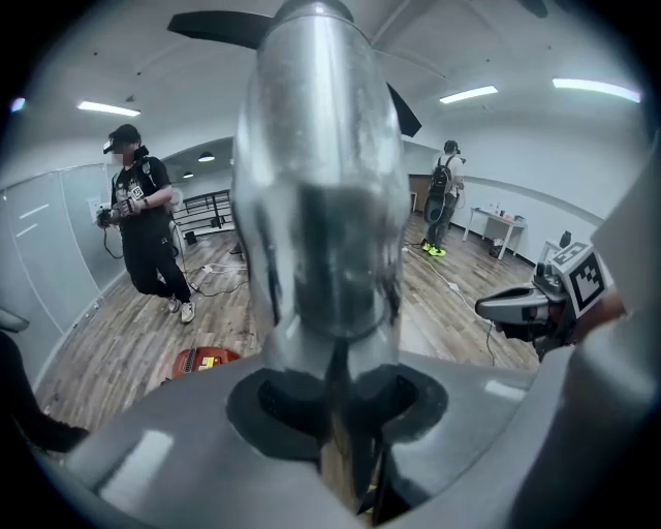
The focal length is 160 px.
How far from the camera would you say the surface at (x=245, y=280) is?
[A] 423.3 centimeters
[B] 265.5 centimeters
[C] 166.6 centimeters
[C]
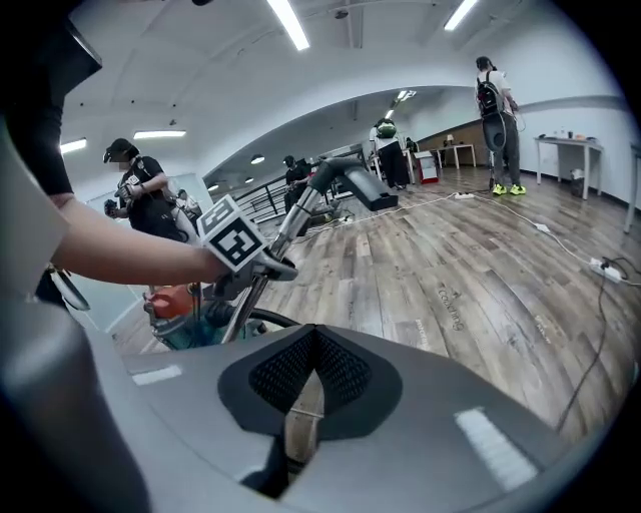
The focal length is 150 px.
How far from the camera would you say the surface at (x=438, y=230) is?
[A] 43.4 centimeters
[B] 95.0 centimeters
[B]
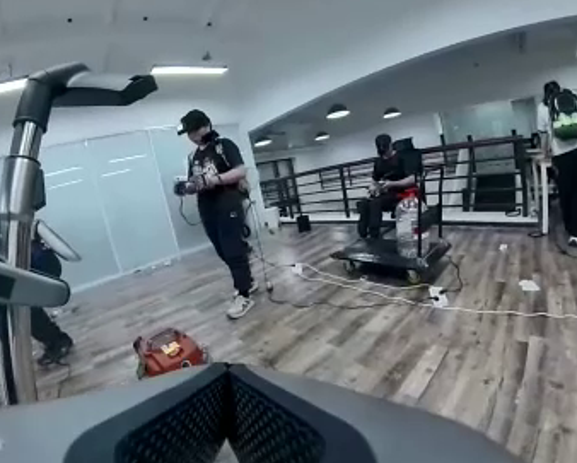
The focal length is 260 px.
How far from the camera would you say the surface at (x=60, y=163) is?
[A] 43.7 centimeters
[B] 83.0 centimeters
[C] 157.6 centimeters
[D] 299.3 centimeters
[D]
